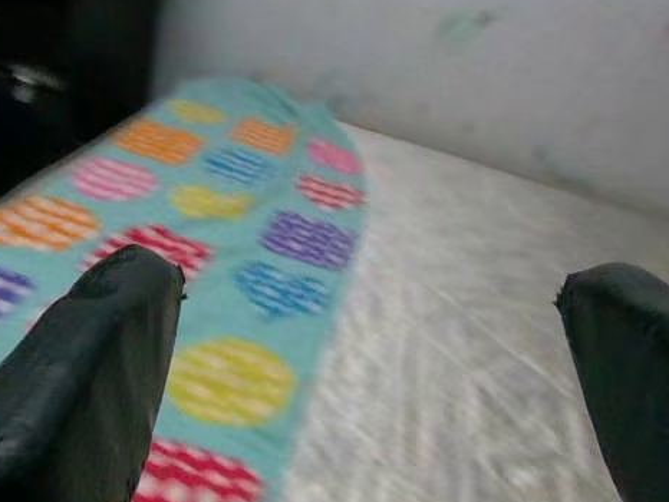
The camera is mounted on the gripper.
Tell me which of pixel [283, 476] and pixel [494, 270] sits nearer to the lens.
pixel [283, 476]
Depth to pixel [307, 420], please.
approx. 55.1 cm
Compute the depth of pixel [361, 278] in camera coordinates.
approx. 78.4 cm
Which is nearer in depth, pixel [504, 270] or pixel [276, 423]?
pixel [276, 423]
